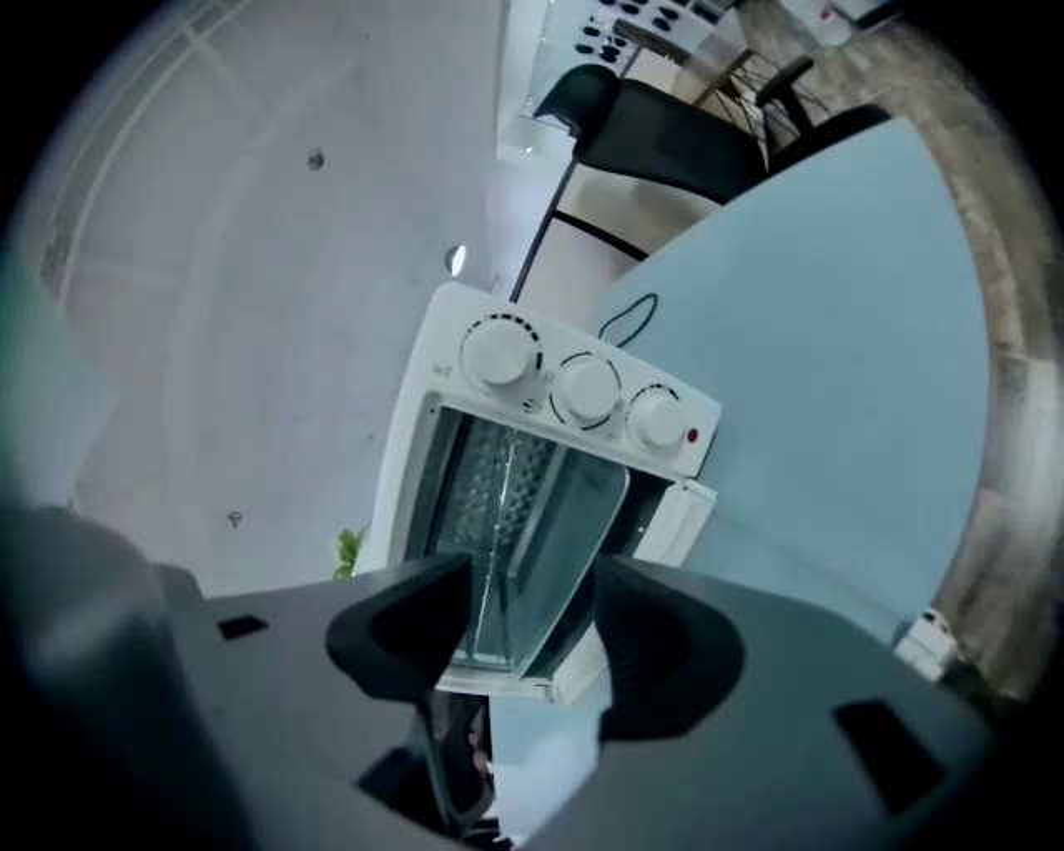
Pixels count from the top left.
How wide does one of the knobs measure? About 1.7 inches.
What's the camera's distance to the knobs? About 6.2 inches.
